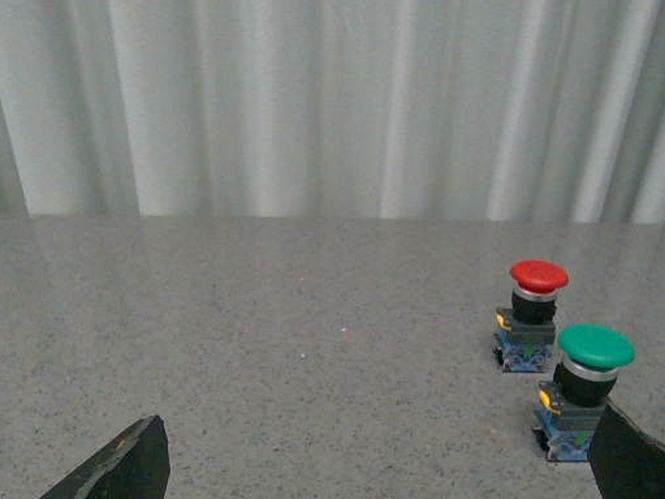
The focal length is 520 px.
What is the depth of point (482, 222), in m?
0.675
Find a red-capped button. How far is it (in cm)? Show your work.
Location: (536, 275)
Endpoints: (513, 276), (568, 276)
Apparent span = 568 − 513 = 55 px
Real span ≈ 3.7 cm
Depth = focal length × real span ÷ apparent span = 520 × 3.7 ÷ 55 = 35.0 cm
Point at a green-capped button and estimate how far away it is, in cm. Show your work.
Location: (597, 347)
Endpoints: (561, 347), (633, 347)
Apparent span = 633 − 561 = 72 px
Real span ≈ 3.6 cm
Depth = focal length × real span ÷ apparent span = 520 × 3.6 ÷ 72 = 26.0 cm
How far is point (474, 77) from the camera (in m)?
0.618
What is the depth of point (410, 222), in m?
0.673
